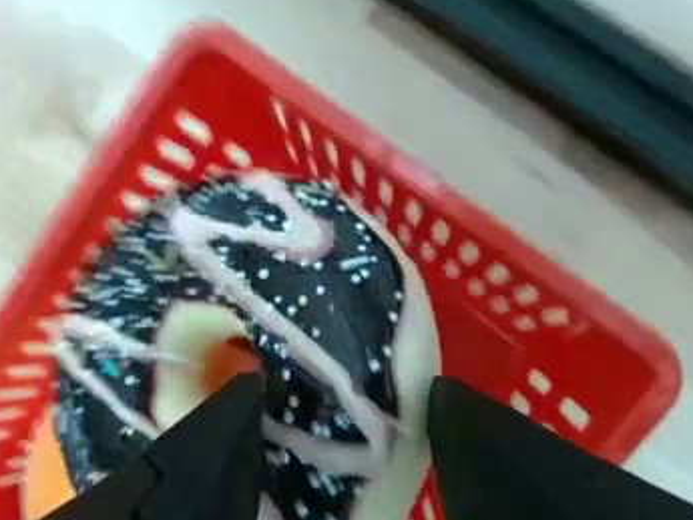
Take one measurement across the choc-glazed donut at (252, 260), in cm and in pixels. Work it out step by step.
True span ≈ 7.1 cm
Edges: (89, 271), (425, 469)
Span in pixels = √((425 − 89)² + (469 − 271)²) = 390 px
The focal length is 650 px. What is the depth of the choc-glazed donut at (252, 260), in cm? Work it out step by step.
Distance = focal length × true span / span in pixels = 650 × 7.1 / 390 = 11.8 cm
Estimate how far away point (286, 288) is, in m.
0.11
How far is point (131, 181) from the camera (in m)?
0.14
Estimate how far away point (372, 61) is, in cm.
17.5
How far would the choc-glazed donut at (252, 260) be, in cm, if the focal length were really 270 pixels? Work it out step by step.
Distance = focal length × true span / span in pixels = 270 × 7.1 / 390 = 4.9 cm
